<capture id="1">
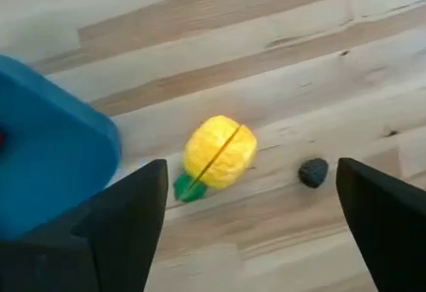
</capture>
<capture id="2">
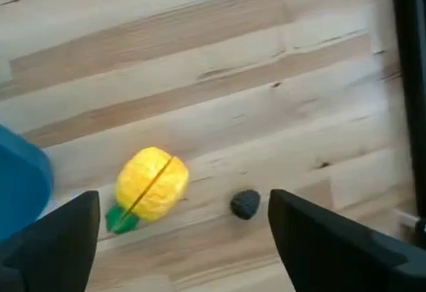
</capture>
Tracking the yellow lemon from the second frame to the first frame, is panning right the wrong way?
No.
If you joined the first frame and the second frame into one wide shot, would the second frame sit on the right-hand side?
Yes.
